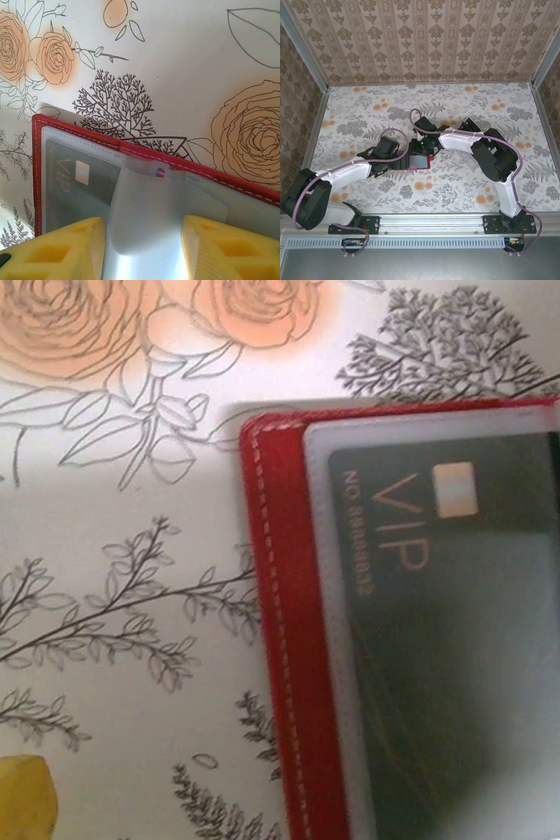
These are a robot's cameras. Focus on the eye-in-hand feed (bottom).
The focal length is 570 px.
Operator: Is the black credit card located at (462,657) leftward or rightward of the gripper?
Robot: Easy: right.
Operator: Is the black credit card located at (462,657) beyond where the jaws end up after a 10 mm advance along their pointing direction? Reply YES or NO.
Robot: YES
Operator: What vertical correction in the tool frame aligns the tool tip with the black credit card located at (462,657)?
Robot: A correction of 6 mm up.
